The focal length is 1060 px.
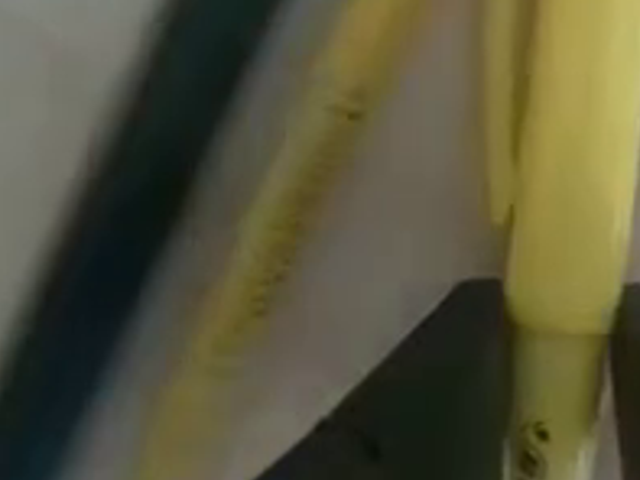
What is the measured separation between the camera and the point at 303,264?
0.325ft

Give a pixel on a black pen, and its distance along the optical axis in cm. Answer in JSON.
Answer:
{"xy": [225, 43], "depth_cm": 9.5}

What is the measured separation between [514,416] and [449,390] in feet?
0.067

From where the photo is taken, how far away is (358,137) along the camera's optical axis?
9.6cm

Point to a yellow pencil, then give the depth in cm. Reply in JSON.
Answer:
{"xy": [339, 111], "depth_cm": 9.4}

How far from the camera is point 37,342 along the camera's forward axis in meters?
0.101

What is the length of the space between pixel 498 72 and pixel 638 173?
2.0cm

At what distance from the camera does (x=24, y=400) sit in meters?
0.102

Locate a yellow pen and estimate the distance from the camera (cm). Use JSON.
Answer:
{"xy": [573, 43], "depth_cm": 8.7}

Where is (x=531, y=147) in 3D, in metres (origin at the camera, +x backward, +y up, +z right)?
(-0.091, 0.008, 0.019)

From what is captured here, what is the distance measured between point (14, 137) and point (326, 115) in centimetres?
2.8

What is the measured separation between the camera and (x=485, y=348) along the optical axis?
0.295ft

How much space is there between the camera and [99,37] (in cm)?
9.7

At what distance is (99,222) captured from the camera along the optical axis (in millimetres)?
99

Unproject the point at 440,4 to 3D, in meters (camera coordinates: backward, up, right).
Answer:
(-0.093, 0.021, 0.011)

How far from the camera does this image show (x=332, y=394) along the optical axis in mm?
104
